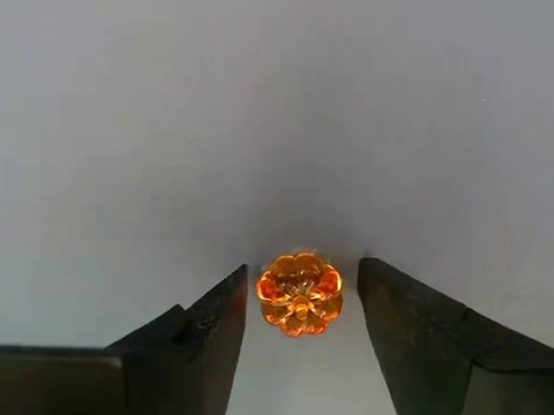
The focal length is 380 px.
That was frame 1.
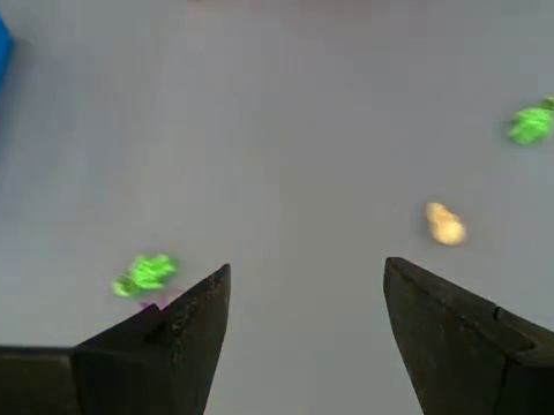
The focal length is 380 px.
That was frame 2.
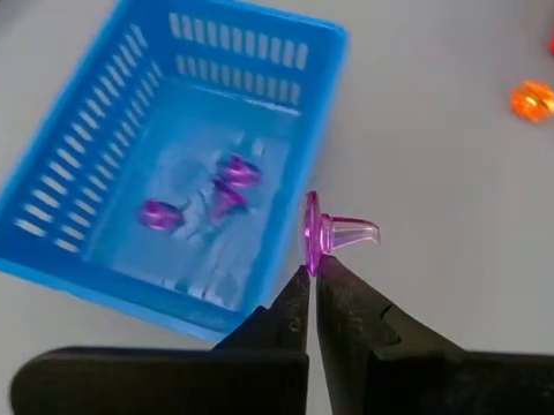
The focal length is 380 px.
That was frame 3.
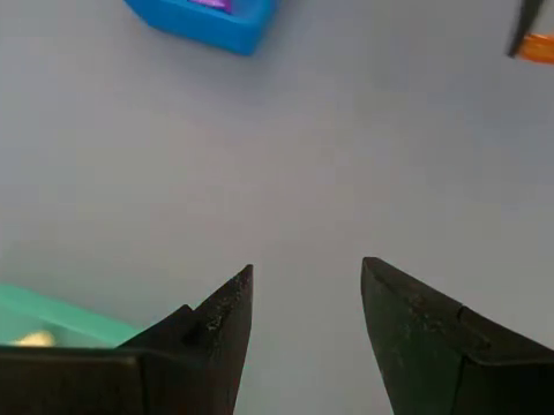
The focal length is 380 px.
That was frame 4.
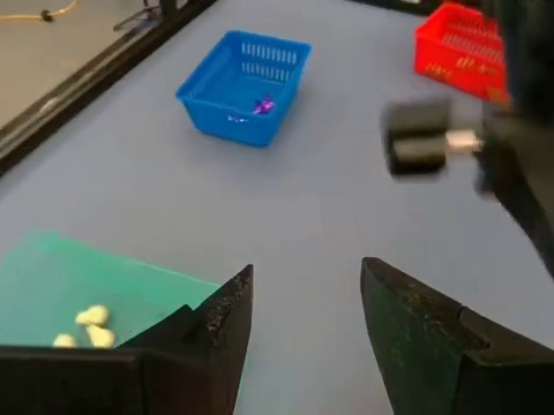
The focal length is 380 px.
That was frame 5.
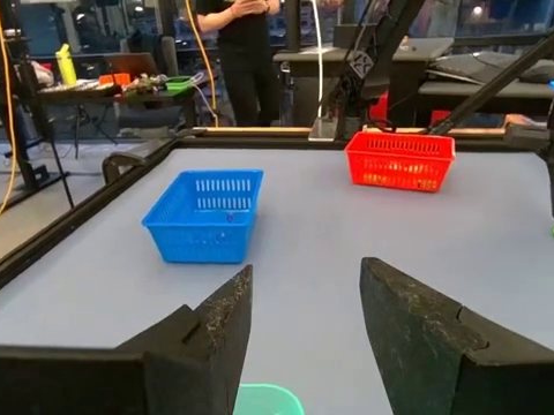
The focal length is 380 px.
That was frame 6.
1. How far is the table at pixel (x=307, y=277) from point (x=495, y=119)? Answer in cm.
Around 76.0 cm.
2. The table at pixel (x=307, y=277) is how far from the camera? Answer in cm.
Looks like 37.8 cm.
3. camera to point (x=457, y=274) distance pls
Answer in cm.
It's roughly 37.5 cm from the lens.
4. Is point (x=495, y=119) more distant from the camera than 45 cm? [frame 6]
Yep
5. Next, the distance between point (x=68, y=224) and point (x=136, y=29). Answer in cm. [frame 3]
Looks like 10.4 cm.
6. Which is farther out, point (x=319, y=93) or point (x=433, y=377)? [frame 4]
I think point (x=319, y=93).
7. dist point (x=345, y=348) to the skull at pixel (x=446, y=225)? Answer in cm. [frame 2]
Roughly 9.0 cm in a straight line.
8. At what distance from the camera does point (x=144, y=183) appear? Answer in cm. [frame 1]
I'd estimate 9.4 cm.
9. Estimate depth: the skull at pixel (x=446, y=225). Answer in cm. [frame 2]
About 21.4 cm.
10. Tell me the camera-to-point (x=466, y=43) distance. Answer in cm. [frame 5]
It's roughly 53.3 cm from the lens.
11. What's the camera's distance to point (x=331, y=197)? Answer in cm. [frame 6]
It's about 54.3 cm away.
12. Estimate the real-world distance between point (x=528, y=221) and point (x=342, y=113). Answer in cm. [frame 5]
That's roughly 32.7 cm.
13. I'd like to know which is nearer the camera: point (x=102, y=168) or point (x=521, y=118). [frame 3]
Point (x=102, y=168) is nearer.
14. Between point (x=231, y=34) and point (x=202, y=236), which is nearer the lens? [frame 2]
Going with point (x=202, y=236).
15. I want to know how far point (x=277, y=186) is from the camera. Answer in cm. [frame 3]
20.5 cm or so.
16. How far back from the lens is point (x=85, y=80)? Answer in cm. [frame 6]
213.8 cm from the camera.
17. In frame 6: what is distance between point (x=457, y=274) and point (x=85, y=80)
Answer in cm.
About 233.3 cm.
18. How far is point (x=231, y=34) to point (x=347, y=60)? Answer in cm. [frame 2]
Around 8.5 cm, point to point.
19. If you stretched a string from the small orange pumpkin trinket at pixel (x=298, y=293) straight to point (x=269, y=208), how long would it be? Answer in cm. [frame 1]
Straight line: 2.3 cm.
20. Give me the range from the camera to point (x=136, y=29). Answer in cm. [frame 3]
18.9 cm.
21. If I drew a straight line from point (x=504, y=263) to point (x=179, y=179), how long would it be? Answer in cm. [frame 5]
Around 33.0 cm, point to point.
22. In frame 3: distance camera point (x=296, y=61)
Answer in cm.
Somewhere near 19.5 cm.
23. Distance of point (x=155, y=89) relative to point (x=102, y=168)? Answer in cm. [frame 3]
5.9 cm
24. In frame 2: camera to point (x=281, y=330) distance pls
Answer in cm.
That's 21.3 cm.
